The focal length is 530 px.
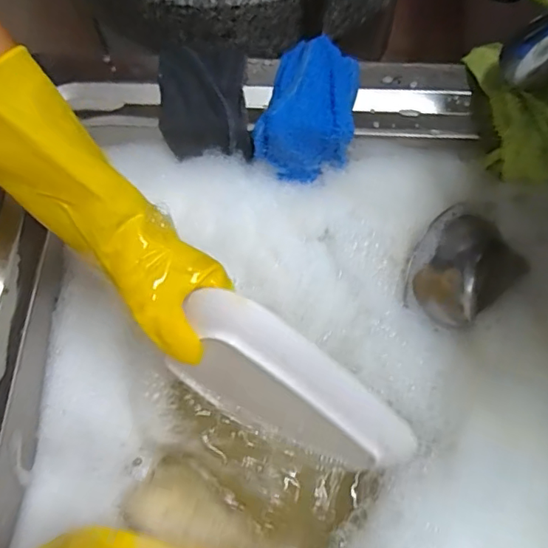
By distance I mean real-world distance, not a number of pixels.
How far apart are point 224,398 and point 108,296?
147 millimetres

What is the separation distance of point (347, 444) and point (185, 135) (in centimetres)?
30.5

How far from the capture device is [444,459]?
0.405 m

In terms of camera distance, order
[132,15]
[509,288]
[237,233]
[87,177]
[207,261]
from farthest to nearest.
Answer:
[132,15] > [237,233] > [509,288] > [207,261] > [87,177]

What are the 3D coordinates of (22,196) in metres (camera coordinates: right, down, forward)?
(-0.163, -0.050, 0.341)

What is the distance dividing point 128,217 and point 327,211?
8.03 inches

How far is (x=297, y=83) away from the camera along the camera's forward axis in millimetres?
457

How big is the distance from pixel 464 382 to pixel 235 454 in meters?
0.196

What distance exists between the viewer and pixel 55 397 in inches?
17.77

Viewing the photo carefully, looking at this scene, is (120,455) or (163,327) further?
(120,455)

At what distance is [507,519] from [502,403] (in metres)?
0.084

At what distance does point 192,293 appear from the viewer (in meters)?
0.364

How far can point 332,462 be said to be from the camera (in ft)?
1.442

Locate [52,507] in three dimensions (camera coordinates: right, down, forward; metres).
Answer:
(-0.180, 0.190, 0.429)

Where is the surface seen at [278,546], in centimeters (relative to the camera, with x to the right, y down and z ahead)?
(0.3, 21.8, 42.0)

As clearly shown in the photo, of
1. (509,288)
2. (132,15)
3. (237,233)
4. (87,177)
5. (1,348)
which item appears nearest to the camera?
(87,177)

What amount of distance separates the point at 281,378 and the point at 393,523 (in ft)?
0.482

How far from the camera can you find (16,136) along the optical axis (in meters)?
0.301

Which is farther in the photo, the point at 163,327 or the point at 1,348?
the point at 1,348

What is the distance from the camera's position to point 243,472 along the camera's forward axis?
0.433 meters

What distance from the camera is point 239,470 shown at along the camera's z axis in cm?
43.3

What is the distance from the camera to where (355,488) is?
1.423ft

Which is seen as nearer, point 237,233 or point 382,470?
point 382,470
